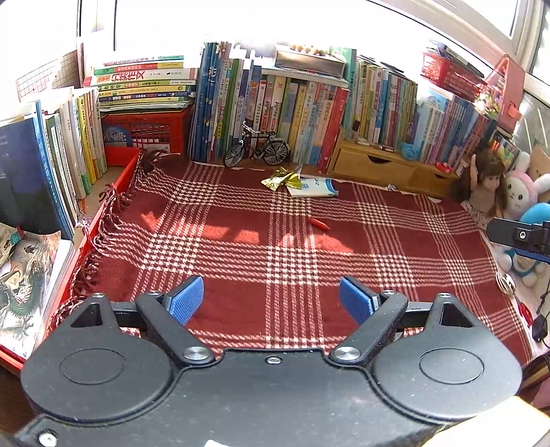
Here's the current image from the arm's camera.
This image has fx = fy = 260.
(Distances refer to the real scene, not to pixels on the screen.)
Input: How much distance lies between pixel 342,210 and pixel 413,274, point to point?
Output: 21.1 centimeters.
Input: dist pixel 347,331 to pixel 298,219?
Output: 24.0 centimeters.
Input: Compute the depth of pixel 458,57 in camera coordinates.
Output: 47.7 centimeters.
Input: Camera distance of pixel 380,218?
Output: 56.1 centimeters.
